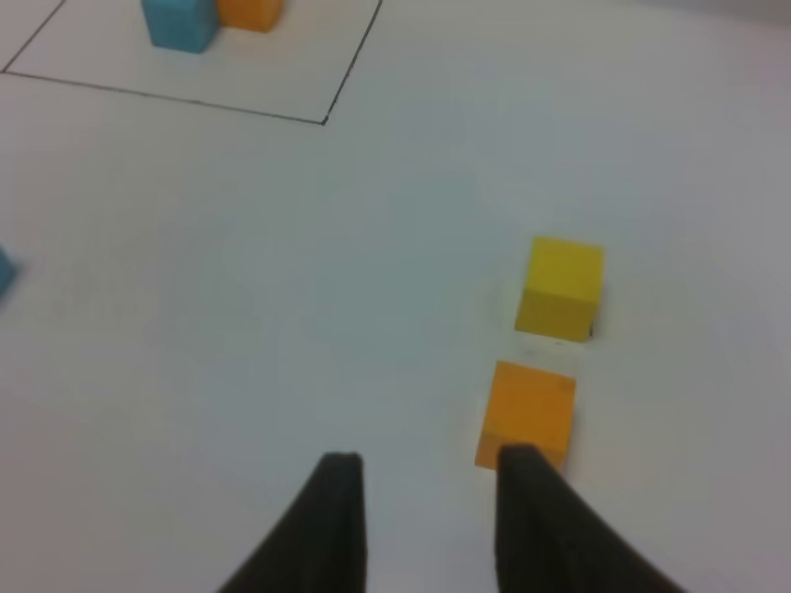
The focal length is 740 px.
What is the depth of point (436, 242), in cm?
48.0
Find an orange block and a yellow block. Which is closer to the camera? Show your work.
Orange block: pixel (528, 414), depth ≈ 35.8 cm
Yellow block: pixel (562, 288), depth ≈ 40.4 cm
Depths: 35.8 < 40.4
Closer to the camera: orange block
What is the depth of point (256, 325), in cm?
43.6
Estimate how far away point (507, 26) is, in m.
0.644
